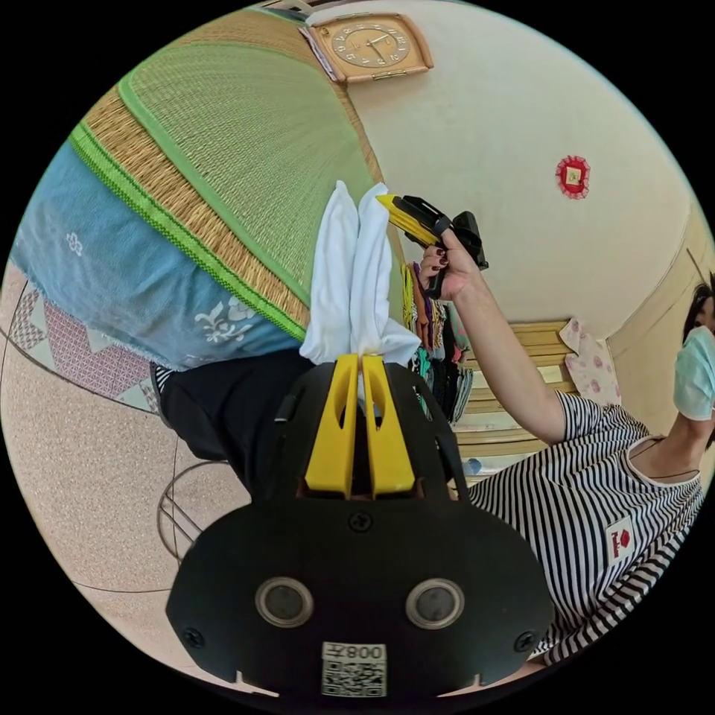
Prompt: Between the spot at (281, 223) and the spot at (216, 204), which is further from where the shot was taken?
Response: The spot at (281, 223)

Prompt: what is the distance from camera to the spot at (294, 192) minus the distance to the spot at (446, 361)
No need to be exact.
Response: -1434 millimeters

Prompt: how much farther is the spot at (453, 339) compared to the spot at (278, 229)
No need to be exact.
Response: 1425 millimeters

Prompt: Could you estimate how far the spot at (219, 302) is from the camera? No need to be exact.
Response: 178 millimeters

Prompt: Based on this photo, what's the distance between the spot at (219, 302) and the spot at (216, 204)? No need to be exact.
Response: 99 millimeters

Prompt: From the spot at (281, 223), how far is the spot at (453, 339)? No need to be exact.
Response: 1669 millimeters

